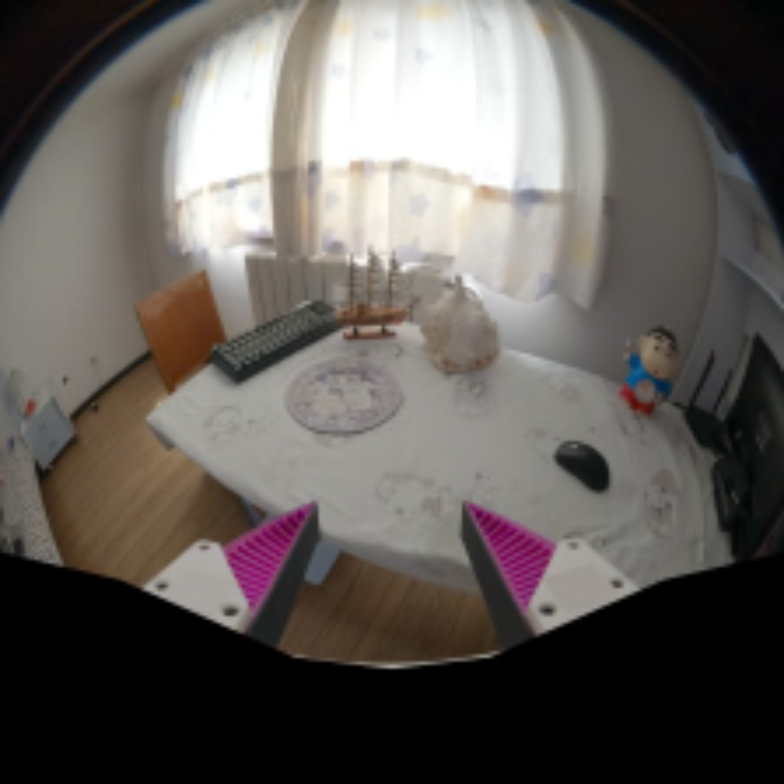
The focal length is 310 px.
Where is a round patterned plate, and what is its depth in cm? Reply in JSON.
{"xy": [344, 397], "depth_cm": 58.6}
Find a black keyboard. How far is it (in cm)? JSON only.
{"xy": [274, 341], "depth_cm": 66.7}
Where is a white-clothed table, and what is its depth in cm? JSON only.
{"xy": [421, 474], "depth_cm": 46.0}
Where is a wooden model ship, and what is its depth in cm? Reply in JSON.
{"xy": [369, 309], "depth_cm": 72.4}
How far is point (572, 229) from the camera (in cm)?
69.1
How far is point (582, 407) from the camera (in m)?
0.60
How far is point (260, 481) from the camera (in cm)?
42.8
